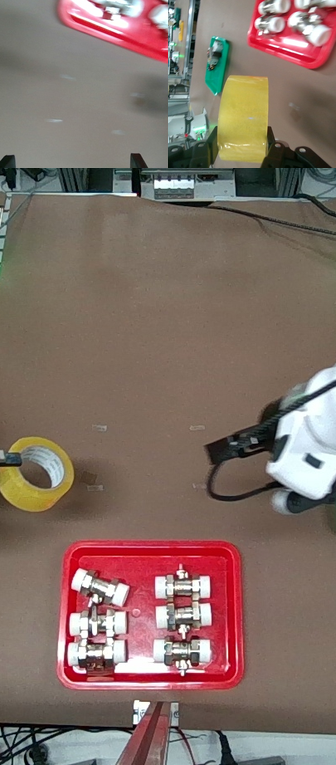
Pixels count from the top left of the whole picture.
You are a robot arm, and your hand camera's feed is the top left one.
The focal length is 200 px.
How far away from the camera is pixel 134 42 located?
0.480 meters

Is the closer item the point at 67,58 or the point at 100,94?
the point at 67,58

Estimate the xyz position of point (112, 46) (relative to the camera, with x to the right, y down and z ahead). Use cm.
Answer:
(7.1, -9.3, 48.0)

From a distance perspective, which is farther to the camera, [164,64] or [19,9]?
[164,64]

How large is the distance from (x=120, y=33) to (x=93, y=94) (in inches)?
6.76

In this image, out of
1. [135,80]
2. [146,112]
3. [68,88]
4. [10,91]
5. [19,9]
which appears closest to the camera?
[19,9]

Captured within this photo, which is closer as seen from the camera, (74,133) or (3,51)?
(3,51)

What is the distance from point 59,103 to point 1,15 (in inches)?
9.61

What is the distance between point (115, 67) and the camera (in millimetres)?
505

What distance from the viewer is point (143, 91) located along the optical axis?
556mm

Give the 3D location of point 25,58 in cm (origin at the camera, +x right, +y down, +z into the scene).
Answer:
(-13.3, -5.9, 44.1)

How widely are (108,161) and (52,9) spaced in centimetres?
48.9

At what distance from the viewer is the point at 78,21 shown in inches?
16.75

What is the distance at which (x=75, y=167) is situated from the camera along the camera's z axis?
0.609 meters

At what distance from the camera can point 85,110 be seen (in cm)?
53.4

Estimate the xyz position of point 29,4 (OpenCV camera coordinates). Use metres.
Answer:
(-0.113, -0.163, 0.400)

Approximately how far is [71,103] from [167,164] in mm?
463

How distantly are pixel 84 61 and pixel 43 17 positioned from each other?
0.136 m

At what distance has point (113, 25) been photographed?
1.499 feet

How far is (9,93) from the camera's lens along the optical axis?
0.463 metres

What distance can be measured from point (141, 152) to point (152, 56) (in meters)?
0.344

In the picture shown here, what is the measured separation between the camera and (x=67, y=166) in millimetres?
598

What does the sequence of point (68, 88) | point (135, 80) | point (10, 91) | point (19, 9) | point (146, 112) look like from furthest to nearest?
point (146, 112) > point (135, 80) > point (68, 88) > point (10, 91) > point (19, 9)
